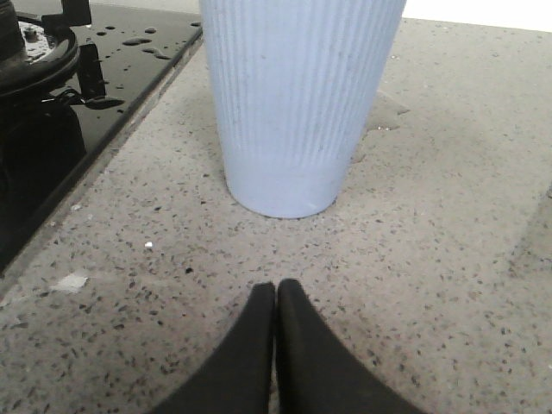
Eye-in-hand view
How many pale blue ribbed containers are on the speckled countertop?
There is one pale blue ribbed container.

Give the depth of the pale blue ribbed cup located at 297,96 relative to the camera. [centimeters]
Somewhere near 14.5 cm.

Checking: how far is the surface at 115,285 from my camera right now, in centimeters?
Roughly 15.5 cm.

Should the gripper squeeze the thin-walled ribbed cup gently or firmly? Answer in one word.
Gently

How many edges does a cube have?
Twelve edges

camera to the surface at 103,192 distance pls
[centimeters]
I'd estimate 19.6 cm.

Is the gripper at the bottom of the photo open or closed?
The gripper looks closed, with its two dark fingers together.

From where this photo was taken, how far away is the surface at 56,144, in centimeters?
Close to 21.9 cm.

